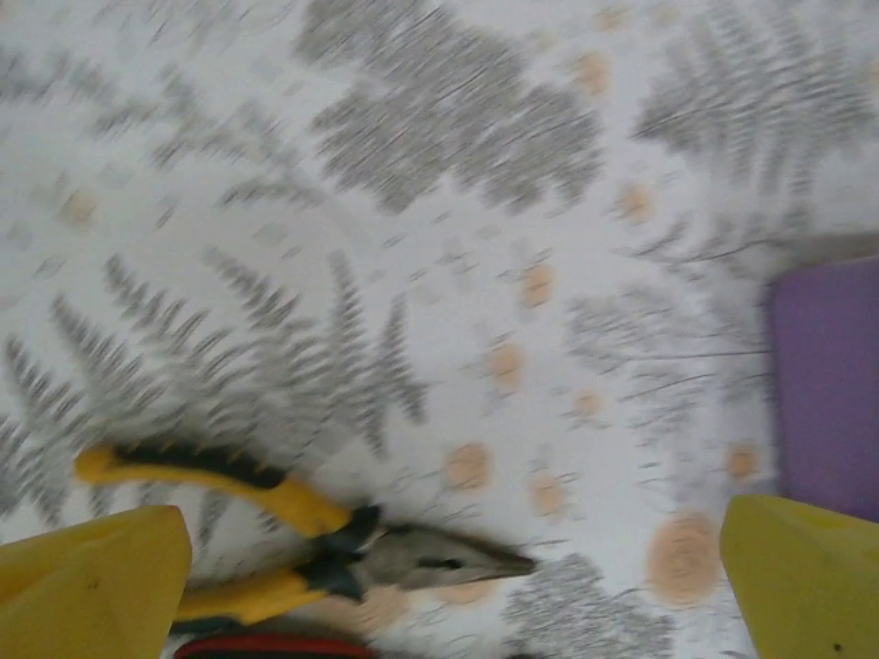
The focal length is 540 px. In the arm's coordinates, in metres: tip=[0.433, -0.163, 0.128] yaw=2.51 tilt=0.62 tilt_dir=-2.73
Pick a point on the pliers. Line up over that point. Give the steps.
Pliers: at (317, 537)
Where the gripper would land: (353, 446)
Error right in the picture: about -0.014 m
Error up in the picture: about -0.027 m
Picture right, in the arm's axes = (cos(yaw), sin(yaw)) = (cos(2.51), sin(2.51)) = (-0.807, 0.590)
Picture up, in the arm's axes = (-sin(yaw), cos(yaw)) = (-0.590, -0.807)
Move = error right * picture right + error up * picture up = -0.014 * (-0.807, 0.590) + (-0.027) * (-0.590, -0.807) = (0.027, 0.014) m
Goal = tip + move = (0.433, -0.163) + (0.027, 0.014) = (0.460, -0.149) m
Length of the move = sqrt(0.027^2 + 0.014^2) = 0.030 m
Lined up already (within 0.02 m)? 0.030 >= 0.02, so no
